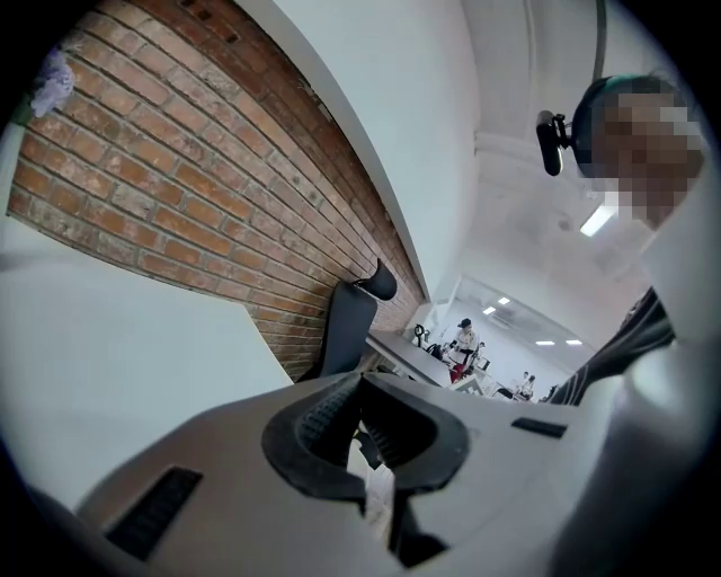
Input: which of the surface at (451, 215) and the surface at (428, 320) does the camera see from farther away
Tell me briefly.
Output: Probably the surface at (428, 320).
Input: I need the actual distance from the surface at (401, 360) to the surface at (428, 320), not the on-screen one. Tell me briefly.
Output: It's about 6.4 feet.
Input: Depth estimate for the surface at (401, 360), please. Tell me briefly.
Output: Roughly 3.8 feet from the viewpoint.
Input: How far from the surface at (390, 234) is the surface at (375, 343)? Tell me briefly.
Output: Estimated: 2.6 feet.
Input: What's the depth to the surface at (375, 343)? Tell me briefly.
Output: Around 4.2 feet.
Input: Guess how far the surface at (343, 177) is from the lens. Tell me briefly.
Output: The surface at (343, 177) sits about 2.0 feet away.
